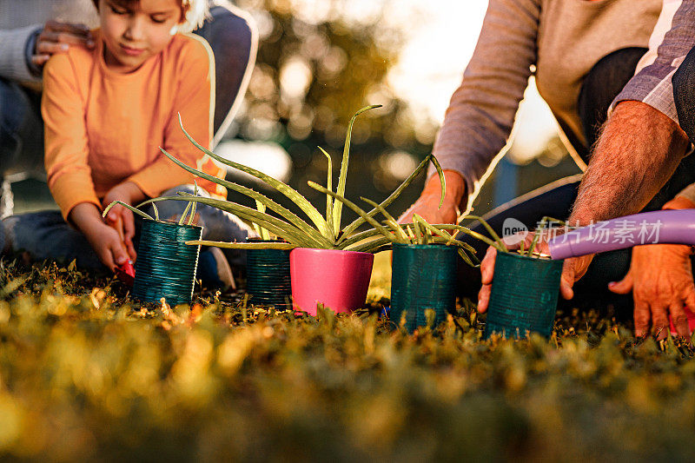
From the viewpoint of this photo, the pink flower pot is 997 mm away.
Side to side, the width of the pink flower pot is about 98 mm.
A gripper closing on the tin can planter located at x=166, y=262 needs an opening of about 78 mm.
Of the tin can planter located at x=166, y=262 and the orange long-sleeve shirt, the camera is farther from the orange long-sleeve shirt.
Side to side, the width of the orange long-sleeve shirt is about 344 mm.
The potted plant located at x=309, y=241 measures 301 mm across.
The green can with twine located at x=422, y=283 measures 77 mm across.
